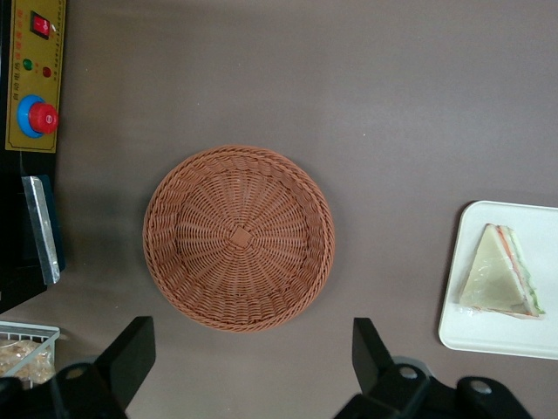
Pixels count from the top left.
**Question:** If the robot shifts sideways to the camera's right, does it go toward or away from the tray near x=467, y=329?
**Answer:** Toward.

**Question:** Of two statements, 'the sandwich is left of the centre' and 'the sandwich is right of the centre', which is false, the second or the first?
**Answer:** The first.

